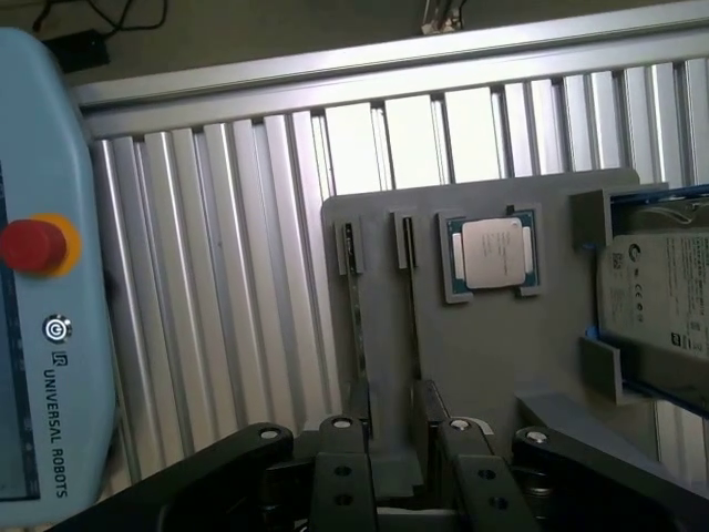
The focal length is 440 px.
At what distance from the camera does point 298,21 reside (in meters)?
1.12

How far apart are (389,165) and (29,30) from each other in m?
1.35

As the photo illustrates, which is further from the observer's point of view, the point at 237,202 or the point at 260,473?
the point at 237,202

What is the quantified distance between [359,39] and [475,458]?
1203 mm

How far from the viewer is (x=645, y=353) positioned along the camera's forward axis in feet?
0.78

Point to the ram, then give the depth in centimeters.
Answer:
[412,315], 28.5 centimeters

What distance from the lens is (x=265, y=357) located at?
0.30m

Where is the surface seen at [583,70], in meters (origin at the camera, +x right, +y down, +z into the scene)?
(0.152, -0.133, 0.286)

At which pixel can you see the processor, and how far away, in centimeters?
(493, 253), 26.9 centimeters

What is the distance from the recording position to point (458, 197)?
0.928 feet

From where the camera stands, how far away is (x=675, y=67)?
0.957 feet

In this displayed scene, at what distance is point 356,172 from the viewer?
0.29 m

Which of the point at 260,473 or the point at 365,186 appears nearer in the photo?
the point at 260,473

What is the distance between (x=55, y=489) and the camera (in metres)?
0.26

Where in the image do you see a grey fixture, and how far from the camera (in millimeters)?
(487,366), 288 millimeters

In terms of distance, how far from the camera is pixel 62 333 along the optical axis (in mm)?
255

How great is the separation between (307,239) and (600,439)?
0.20 meters

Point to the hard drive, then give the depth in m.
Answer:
[655, 295], 0.225 m

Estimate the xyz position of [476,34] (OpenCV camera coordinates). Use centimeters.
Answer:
(8.1, -15.5, 28.4)

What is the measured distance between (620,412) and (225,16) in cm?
123.8
